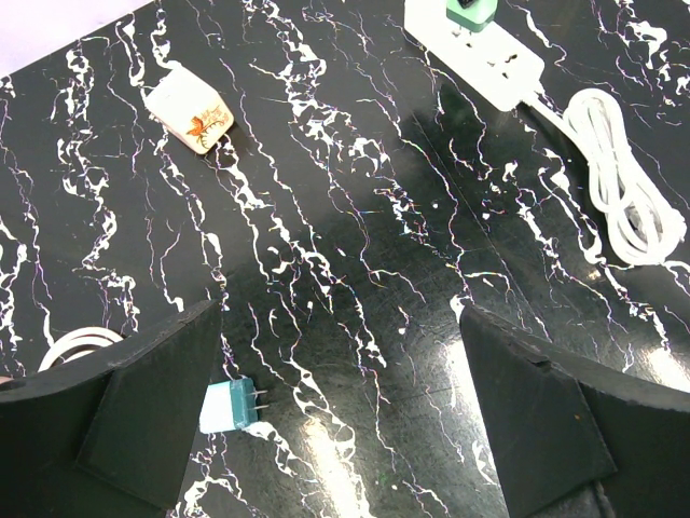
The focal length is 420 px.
Going by the picture, should the white power strip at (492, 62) be shifted left or right to make it more off-centre?
[A] left [B] right
[B] right
Pick the item nearer the photo's right edge: the plug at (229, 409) or the white power strip?
[A] the plug [B] the white power strip
[B] the white power strip
If this photo were rotated 90 degrees clockwise, would the plug end up nearer the top or bottom?
[A] bottom [B] top
[B] top
If you cropped rows off the top of the photo one at a time, which of the white power strip or the plug would disappear first?
[A] the white power strip [B] the plug
[A] the white power strip
